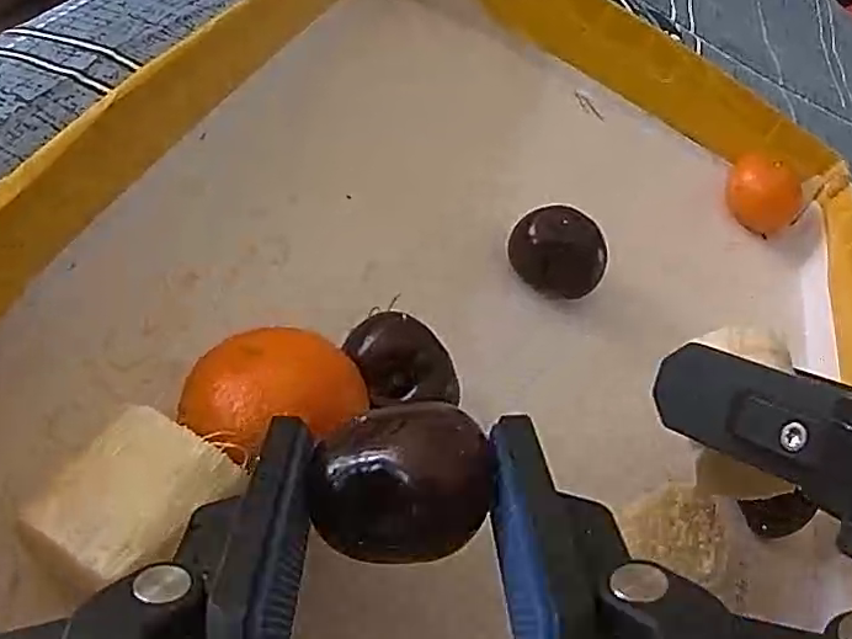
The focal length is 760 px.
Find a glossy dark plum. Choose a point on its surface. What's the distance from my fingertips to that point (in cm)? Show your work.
Where the fingertips would meet: pixel (403, 437), depth ≈ 13.1 cm
Glossy dark plum: pixel (404, 480), depth ≈ 10.6 cm
Forward = object depth - fingertip depth = 10.6 - 13.1 = -2.5 cm
Right of the fingertips ≈ 0.0 cm
Down from the fingertips ≈ 0.0 cm
Total distance = √(forward² + right² + down²) = √((-2.5)² + 0.0² + 0.0²) = 2.5 cm
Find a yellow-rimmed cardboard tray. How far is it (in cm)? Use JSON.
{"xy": [342, 148], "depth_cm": 23.5}
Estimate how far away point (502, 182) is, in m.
0.257
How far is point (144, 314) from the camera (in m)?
0.168
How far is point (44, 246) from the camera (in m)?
0.152
